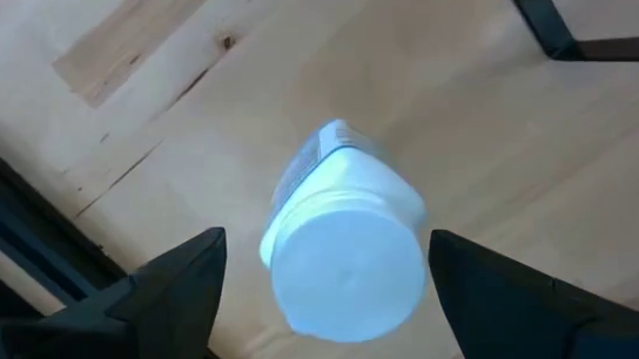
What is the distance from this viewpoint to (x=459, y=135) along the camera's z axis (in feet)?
0.56

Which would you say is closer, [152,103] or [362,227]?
[362,227]

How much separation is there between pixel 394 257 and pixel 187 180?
11.9 cm

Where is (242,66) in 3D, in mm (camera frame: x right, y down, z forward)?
(-33, -48, 161)

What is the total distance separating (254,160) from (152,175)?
49 mm

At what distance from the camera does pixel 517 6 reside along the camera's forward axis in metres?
0.15

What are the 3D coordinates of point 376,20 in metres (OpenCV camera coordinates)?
(0.023, -0.065, 0.156)

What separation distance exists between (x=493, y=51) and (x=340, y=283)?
124 millimetres

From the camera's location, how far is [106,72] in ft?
0.53

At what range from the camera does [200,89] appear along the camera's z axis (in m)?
0.16

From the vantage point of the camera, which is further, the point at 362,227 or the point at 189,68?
the point at 189,68

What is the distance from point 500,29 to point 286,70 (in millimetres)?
89

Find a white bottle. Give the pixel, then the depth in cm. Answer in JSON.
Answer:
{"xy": [342, 249], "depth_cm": 8.8}

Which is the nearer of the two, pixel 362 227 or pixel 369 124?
pixel 362 227

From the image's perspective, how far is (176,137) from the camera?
0.17 m

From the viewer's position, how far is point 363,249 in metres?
0.09

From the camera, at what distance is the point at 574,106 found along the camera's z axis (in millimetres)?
167

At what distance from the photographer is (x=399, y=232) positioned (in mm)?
87
